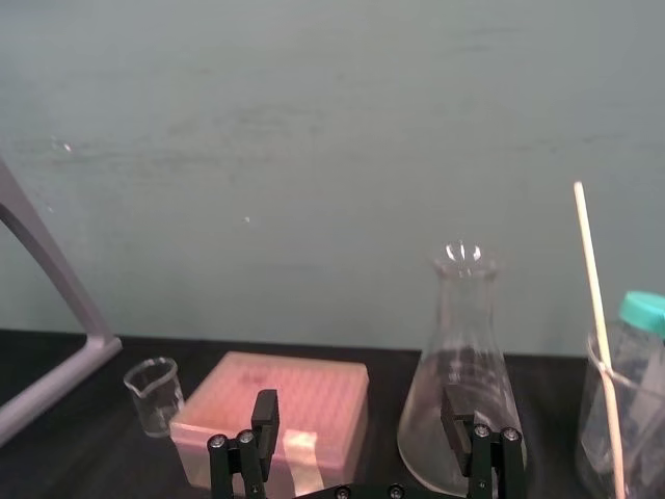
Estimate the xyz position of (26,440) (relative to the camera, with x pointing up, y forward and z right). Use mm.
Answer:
(-151, 333, -254)

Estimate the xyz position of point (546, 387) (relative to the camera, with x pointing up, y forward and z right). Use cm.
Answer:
(-10.9, 33.7, 17.4)

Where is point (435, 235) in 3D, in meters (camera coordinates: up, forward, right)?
(0.032, 0.623, 0.151)

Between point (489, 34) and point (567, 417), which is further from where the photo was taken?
point (489, 34)

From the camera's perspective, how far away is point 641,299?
231 millimetres

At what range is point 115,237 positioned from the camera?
75.1cm

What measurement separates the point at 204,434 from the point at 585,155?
1.828 ft

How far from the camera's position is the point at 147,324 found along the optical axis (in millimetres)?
818

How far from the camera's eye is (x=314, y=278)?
69.7 centimetres

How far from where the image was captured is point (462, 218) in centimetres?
60.5

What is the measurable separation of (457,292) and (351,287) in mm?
466

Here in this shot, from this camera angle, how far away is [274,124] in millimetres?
611

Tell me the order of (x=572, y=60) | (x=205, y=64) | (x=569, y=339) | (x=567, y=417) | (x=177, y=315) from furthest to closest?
(x=177, y=315) → (x=569, y=339) → (x=205, y=64) → (x=572, y=60) → (x=567, y=417)

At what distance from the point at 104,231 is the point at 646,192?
0.869m

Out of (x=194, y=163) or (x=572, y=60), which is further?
(x=194, y=163)

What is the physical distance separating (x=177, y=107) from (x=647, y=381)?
658 millimetres

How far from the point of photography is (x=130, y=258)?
2.502 feet

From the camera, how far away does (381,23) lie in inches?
20.92

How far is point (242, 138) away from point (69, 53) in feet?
1.006

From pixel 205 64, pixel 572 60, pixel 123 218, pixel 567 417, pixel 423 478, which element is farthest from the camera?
pixel 123 218

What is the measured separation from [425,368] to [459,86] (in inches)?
16.75

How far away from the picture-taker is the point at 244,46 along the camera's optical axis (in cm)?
57.8

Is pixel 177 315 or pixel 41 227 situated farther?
pixel 177 315
